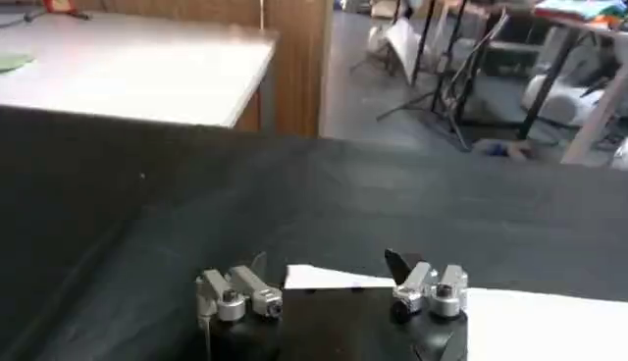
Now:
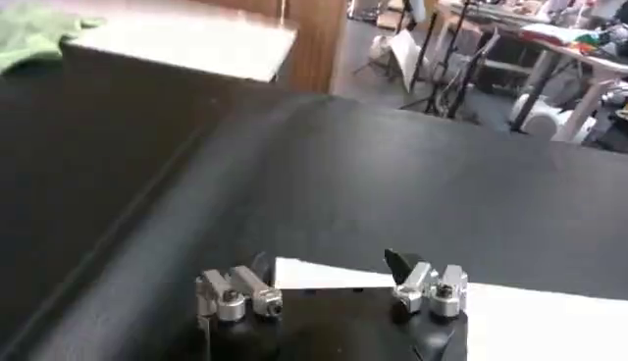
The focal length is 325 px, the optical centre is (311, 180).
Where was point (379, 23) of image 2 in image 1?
[374, 13]
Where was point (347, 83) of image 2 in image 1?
[344, 83]
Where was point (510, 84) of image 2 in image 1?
[521, 65]
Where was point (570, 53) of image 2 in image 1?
[593, 29]
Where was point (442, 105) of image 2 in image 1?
[449, 98]
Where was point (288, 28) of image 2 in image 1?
[267, 39]
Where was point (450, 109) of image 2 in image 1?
[459, 102]
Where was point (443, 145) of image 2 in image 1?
[479, 207]
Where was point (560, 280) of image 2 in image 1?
out of view
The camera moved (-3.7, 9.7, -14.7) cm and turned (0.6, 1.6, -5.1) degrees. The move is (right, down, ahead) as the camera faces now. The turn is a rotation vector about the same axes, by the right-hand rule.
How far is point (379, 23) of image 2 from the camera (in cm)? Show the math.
Match in image 1: (374, 13)
Lens distortion: small
Without the rotation = (374, 13) rotated by (-0.6, -1.6, 5.1) degrees = (379, 24)
Shift in y = 24 - 23 = 1 px, too small to triangulate
Estimated depth: about 537.9 cm
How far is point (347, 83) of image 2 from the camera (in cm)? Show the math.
Match in image 1: (344, 83)
Lens distortion: small
Without the rotation = (344, 83) rotated by (-0.6, -1.6, 5.1) degrees = (343, 90)
Shift in y = 90 - 83 = 7 px, too small to triangulate
Estimated depth: about 316.9 cm
